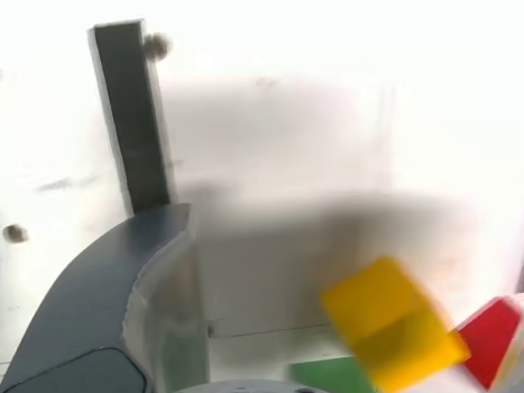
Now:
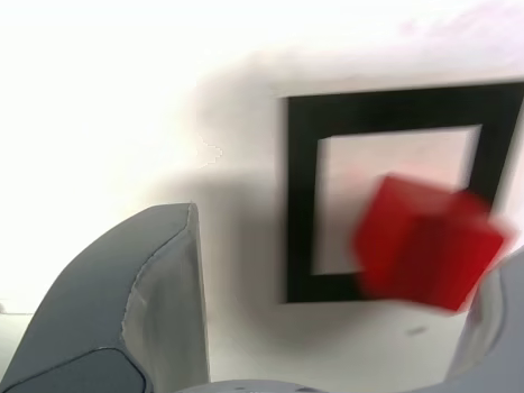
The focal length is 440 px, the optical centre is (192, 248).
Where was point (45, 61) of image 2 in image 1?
[345, 47]
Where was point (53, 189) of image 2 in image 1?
[315, 190]
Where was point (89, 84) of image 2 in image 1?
[385, 72]
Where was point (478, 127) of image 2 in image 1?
out of view
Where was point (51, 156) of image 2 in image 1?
[322, 154]
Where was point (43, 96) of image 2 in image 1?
[332, 86]
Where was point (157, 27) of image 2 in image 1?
[476, 6]
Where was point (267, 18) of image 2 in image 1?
out of view
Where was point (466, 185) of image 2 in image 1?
out of view
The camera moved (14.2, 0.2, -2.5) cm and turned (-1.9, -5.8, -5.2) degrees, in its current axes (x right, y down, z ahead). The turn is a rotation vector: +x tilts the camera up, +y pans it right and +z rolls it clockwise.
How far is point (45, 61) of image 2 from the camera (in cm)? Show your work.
Match in image 1: (345, 47)
Lens distortion: small
With the camera's turn undone = (345, 47) rotated by (1.9, 5.8, 5.2) degrees = (420, 37)
Disparity in x = 420 - 45 = 375 px
Pixels from centre = 420 - 192 = 228 px
Depth = (focal length * move right - pixels from centre * move ahead) / disparity = (440 * 14.2 - 228 * (-2.5)) / 375 = (6248 - (-570)) / 375 = 6818 / 375 = 18.2 cm
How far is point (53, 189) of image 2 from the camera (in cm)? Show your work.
Match in image 1: (315, 190)
Lens distortion: small
With the camera's turn undone = (315, 190) rotated by (1.9, 5.8, 5.2) degrees = (371, 187)
Disparity in x = 371 - 53 = 318 px
Pixels from centre = 371 - 192 = 179 px
Depth = (focal length * move right - pixels from centre * move ahead) / disparity = (440 * 14.2 - 179 * (-2.5)) / 318 = (6248 - (-447.5)) / 318 = 6695.5 / 318 = 21.1 cm
